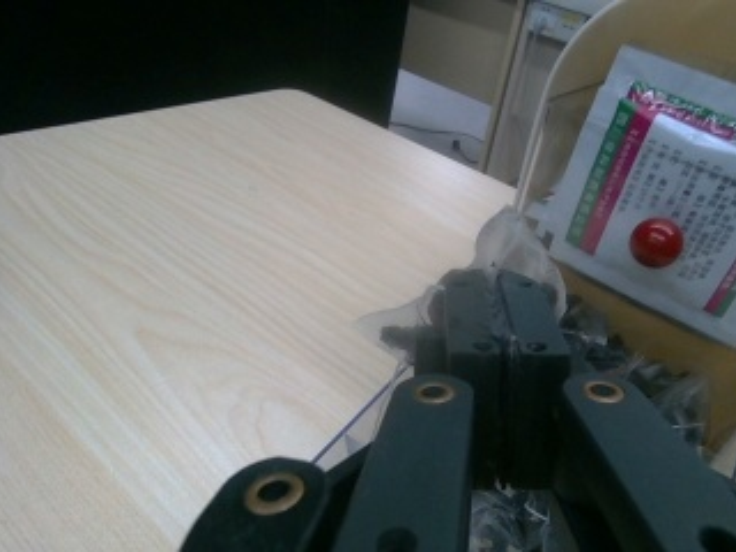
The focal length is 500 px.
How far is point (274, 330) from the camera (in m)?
0.29
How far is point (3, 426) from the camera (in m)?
0.22
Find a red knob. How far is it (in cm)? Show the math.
Location: (654, 242)
Edge pixels: (631, 243), (681, 243)
Apparent span = 681 − 631 = 50 px
Real span ≈ 1.6 cm
Depth = focal length × real span / apparent span = 500 × 1.6 / 50 = 16.0 cm
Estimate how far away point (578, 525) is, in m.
0.07
